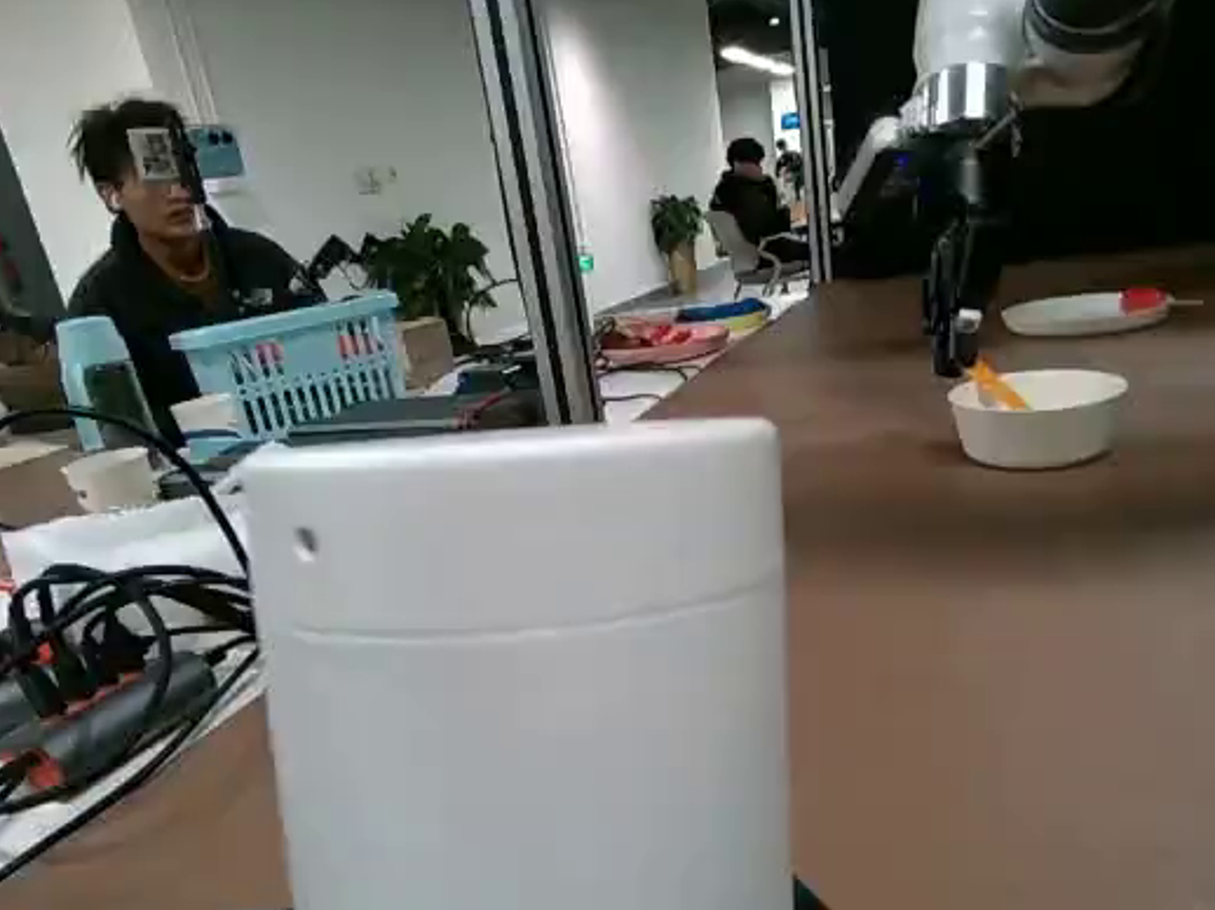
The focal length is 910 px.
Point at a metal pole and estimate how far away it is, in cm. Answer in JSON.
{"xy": [514, 55], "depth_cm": 68.2}
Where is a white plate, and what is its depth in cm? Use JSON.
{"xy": [1096, 313], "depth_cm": 105.2}
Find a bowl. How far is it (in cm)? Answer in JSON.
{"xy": [1066, 430], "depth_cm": 60.9}
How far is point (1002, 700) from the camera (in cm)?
37.6
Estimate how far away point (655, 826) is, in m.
0.086
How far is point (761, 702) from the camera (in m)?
0.093
